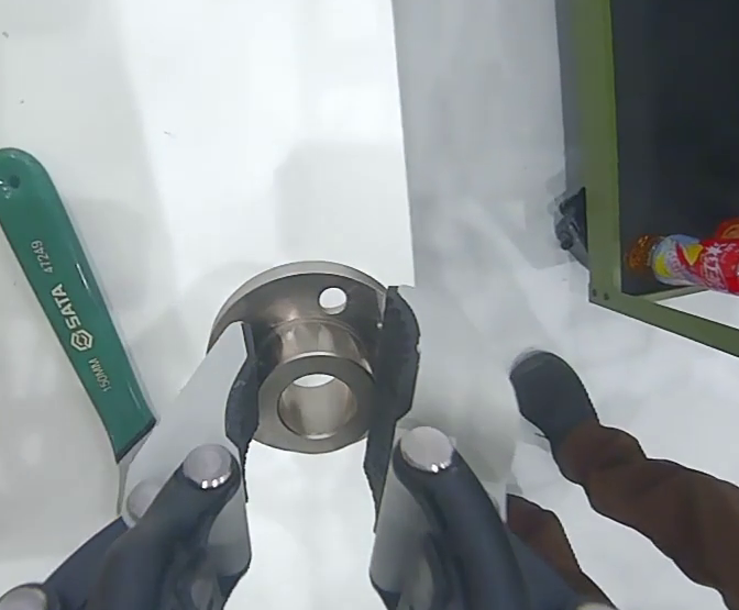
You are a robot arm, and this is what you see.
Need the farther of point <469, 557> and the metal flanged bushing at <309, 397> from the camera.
the metal flanged bushing at <309, 397>
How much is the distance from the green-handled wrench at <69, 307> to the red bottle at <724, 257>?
0.677 m
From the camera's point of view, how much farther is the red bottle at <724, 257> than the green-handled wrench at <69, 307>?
0.448 m
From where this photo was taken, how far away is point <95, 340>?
0.178 m
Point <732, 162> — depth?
0.745 m
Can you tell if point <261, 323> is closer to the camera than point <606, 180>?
yes
